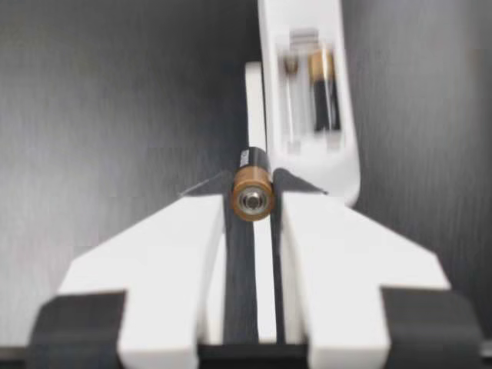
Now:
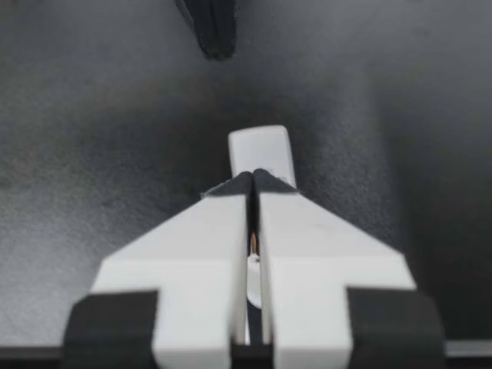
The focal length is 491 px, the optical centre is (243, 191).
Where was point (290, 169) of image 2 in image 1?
[338, 29]
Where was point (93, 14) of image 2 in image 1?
out of view
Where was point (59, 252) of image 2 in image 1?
[30, 127]
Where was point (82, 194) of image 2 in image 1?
[61, 56]
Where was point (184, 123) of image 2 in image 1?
out of view
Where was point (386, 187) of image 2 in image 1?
[460, 62]
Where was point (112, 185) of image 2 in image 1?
[100, 45]
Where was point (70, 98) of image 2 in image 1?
out of view
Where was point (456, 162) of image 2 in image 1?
out of view
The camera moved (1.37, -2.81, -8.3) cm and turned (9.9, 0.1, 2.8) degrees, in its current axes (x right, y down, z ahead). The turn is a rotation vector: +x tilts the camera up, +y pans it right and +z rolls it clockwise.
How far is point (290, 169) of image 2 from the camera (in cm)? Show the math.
Match in image 1: (338, 29)
Lens distortion: small
With the camera's turn undone = (338, 29) rotated by (-9.9, -0.1, -2.8) degrees = (328, 115)
Parallax in y = 115 − 169 = -54 px
Pixels from centre = 115 − 191 = -76 px
Depth = (focal length × move down − pixels from centre × move ahead) / parallax = (491 × (-2.81) − (-76) × (-8.3)) / (-54) = (-1379.71 − 630.8) / (-54) = -2010.51 / (-54) = 37.2 cm
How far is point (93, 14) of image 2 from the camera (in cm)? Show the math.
Match in image 1: out of view, so can't triangulate
Depth ≈ 49.5 cm
